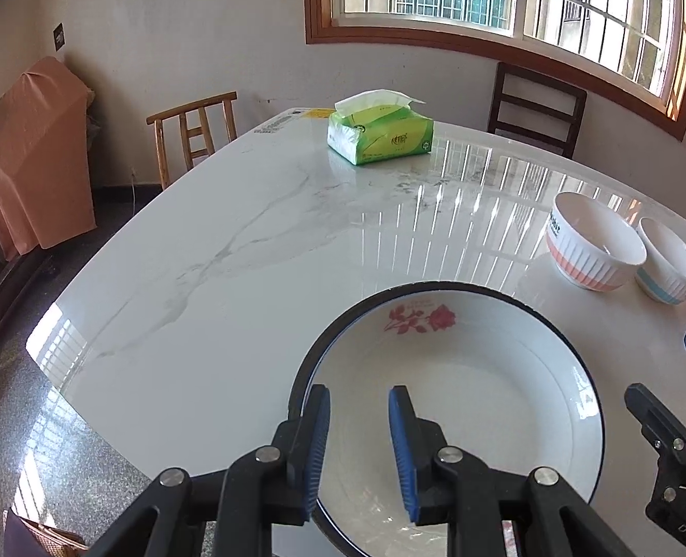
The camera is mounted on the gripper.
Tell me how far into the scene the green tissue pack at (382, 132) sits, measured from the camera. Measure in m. about 0.398 metres
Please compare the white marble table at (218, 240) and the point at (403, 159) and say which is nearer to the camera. the white marble table at (218, 240)
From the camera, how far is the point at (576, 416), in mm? about 137 millimetres
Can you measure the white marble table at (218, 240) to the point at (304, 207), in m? about 0.102 metres
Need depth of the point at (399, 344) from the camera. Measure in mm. about 189 millimetres
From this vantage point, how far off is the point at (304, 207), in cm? about 35.1 centimetres
